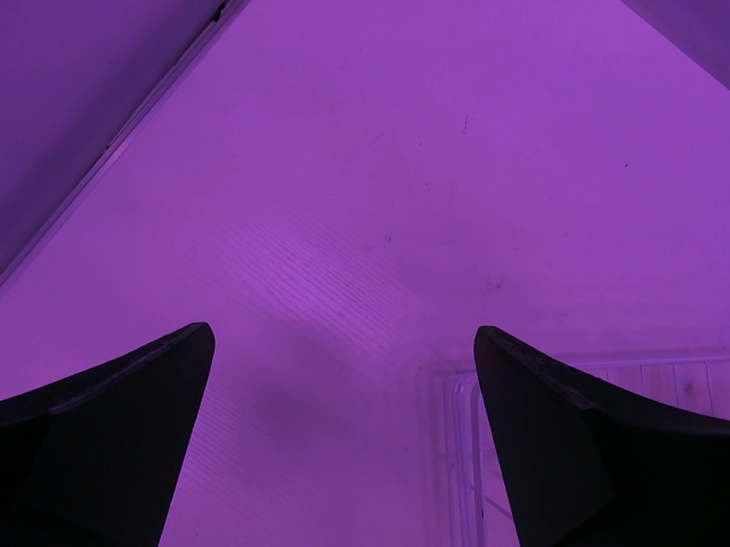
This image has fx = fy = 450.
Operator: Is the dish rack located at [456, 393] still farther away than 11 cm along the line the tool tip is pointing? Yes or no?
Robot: No.
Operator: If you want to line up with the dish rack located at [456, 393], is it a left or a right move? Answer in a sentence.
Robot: To line up with the dish rack located at [456, 393], the gripper must shift right.
